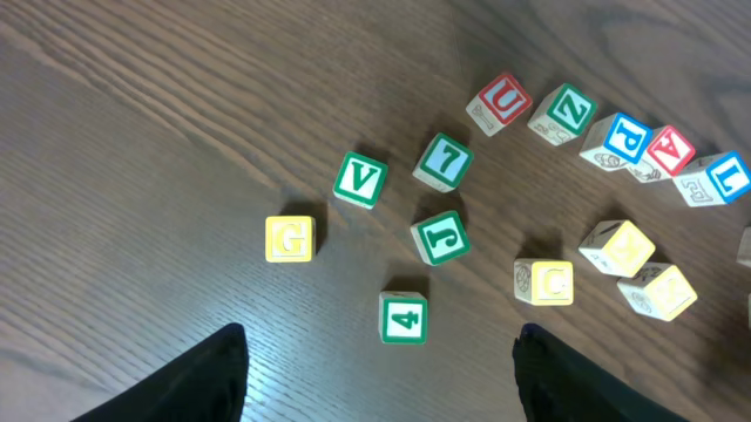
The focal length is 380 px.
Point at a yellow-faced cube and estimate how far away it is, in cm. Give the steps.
Pixel: (290, 229)
Edges: (265, 239), (313, 239)
Span in the image = 313 - 265 = 48 px
True span: about 3.2 cm
Distance = focal length * true span / span in the image = 380 * 3.2 / 48 = 25.3 cm
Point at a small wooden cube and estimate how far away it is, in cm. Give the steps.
Pixel: (658, 292)
Edges: (634, 308), (682, 274)
Span in the image = sqrt((682 - 634)^2 + (308 - 274)^2) = 59 px
True span: about 4.1 cm
Distance = focal length * true span / span in the image = 380 * 4.1 / 59 = 26.4 cm
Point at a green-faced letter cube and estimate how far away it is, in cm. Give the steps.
Pixel: (439, 233)
Edges: (418, 247), (464, 229)
Span in the image = sqrt((464 - 418)^2 + (247 - 229)^2) = 49 px
True span: about 3.4 cm
Distance = focal length * true span / span in the image = 380 * 3.4 / 49 = 26.4 cm
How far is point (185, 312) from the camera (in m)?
0.27
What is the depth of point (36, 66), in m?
0.28
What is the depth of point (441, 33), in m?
0.30
